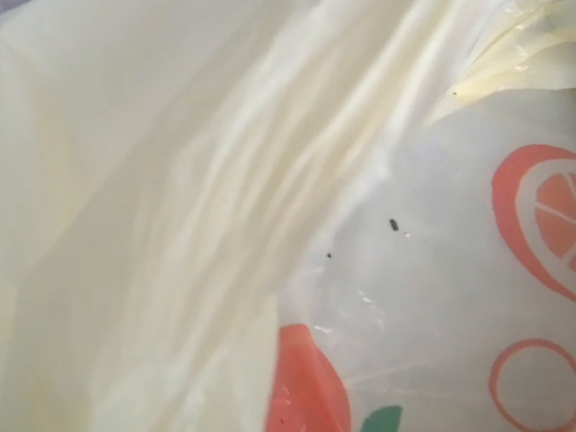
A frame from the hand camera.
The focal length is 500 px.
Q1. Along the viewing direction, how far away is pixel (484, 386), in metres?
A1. Close to 0.214 m.

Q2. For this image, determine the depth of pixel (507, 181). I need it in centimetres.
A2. About 24.7 cm.

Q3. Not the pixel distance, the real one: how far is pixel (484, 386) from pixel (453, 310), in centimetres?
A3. Straight line: 2.5 cm.

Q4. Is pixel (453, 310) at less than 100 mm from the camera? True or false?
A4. false

